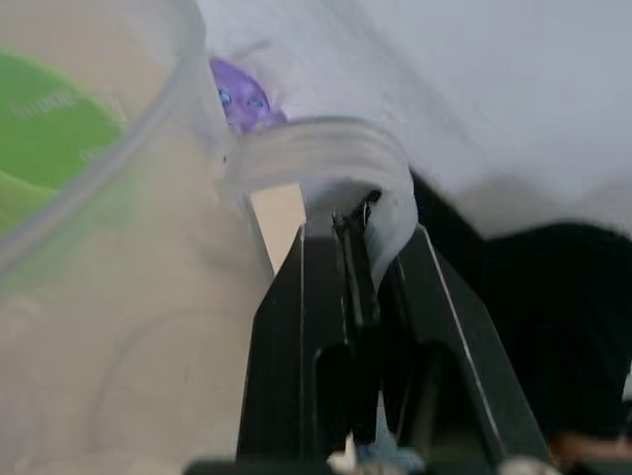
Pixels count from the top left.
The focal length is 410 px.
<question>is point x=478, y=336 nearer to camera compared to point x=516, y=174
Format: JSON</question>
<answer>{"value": true}</answer>
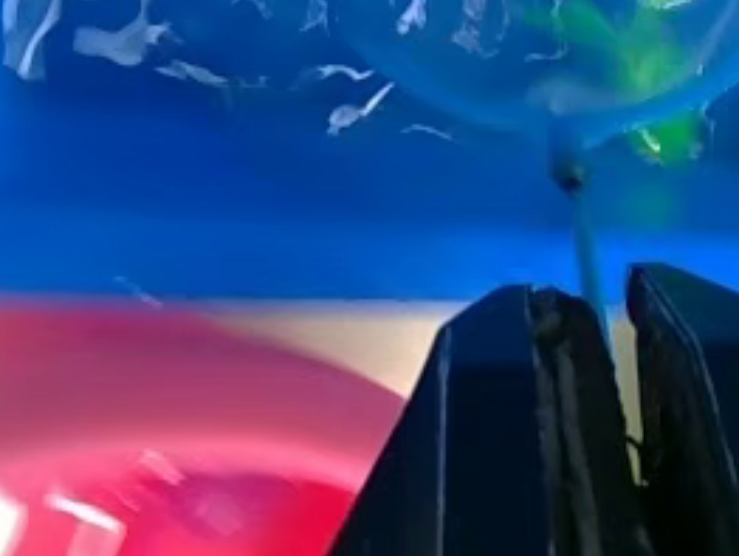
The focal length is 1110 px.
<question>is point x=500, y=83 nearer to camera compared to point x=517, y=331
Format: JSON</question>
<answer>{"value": false}</answer>
